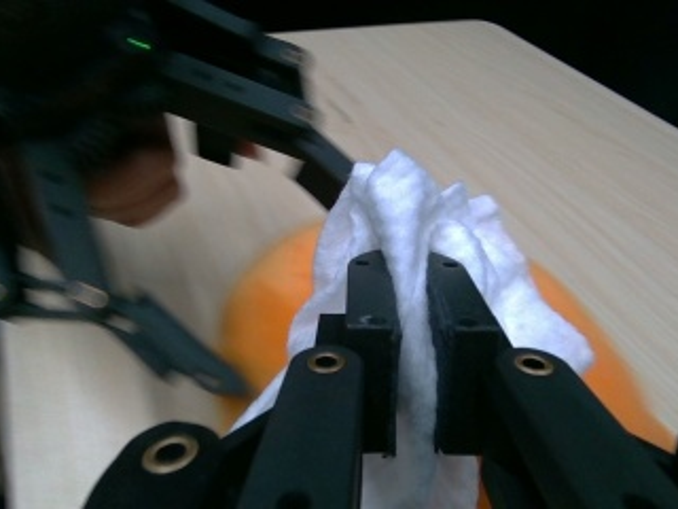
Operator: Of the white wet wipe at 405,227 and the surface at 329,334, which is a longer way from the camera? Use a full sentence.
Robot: Of the white wet wipe at 405,227 and the surface at 329,334, the camera is farther from the white wet wipe at 405,227.
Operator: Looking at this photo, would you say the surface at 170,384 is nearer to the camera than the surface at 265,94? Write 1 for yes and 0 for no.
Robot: 0
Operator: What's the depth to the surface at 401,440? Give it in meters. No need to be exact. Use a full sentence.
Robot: Along the camera's viewing axis, the surface at 401,440 is 0.08m out.
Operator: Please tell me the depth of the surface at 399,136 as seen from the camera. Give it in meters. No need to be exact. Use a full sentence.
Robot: The surface at 399,136 sits 0.39m from the camera.
